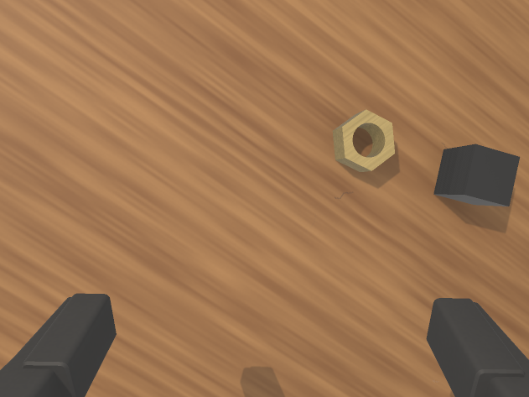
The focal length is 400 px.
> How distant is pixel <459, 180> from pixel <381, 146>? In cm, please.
4.1cm
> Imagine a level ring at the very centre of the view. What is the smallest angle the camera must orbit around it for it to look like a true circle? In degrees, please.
10°
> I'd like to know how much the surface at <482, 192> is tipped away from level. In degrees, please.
0°
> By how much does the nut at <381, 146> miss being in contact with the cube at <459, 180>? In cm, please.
3.3cm
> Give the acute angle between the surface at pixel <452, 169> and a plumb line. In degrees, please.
0°
